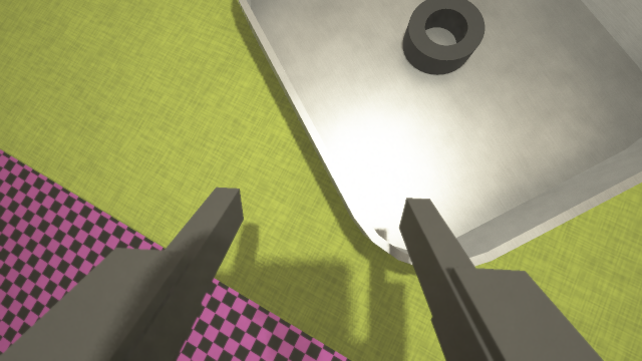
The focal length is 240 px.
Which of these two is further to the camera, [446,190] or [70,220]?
[70,220]

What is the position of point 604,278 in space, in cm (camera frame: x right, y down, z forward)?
(20.1, 6.9, 17.4)

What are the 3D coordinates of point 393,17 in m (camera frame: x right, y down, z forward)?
(0.064, -0.144, 0.215)

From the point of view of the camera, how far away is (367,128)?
202 millimetres

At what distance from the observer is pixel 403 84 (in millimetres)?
205

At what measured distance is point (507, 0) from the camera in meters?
0.209

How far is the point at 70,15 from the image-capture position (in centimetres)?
24.9

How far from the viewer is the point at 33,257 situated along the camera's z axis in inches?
38.69

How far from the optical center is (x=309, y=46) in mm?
218

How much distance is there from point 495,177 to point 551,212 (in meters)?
0.051

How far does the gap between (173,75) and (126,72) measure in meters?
0.047

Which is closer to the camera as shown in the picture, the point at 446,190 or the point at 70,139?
the point at 446,190

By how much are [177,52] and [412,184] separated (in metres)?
0.246

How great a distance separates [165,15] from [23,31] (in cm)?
15.3

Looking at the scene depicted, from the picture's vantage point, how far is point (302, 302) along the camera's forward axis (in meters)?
0.188

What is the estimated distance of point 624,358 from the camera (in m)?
0.165

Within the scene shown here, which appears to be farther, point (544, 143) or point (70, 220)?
point (70, 220)
